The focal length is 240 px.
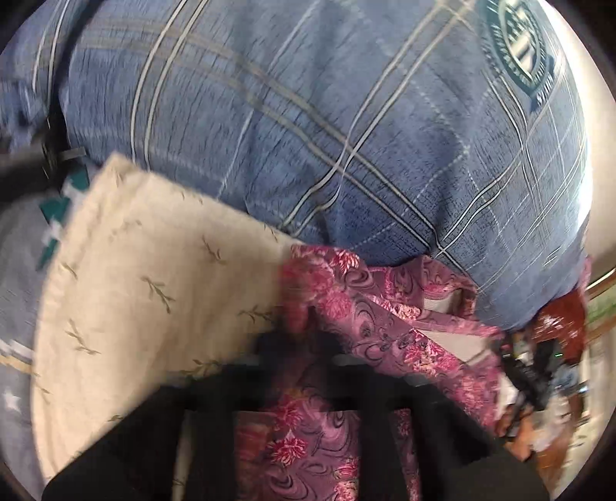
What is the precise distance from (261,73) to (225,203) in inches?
4.26

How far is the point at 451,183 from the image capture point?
0.207 m

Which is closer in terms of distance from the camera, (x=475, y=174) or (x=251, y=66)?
(x=251, y=66)

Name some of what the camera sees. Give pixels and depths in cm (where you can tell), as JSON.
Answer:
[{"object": "blue plaid bedsheet", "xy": [308, 116], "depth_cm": 15.3}, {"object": "small pink floral garment", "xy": [389, 332]}]

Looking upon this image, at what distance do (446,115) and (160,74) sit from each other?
239 millimetres

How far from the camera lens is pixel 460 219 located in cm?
24.0

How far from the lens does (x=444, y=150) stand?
0.183 metres

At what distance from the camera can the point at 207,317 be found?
144mm

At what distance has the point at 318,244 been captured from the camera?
0.232 m

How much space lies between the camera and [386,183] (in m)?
0.198

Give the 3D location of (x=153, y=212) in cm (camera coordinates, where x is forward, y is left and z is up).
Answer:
(14.8, 10.8, 2.9)

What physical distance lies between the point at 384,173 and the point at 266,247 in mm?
121

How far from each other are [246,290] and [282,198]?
80mm

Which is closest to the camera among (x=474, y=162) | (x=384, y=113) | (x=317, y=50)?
(x=317, y=50)

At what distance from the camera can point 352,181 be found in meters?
0.192

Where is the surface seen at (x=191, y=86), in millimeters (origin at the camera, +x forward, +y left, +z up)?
(123, 76, 116)

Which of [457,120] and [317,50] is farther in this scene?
[457,120]

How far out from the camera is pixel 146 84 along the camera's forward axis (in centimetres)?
10.9
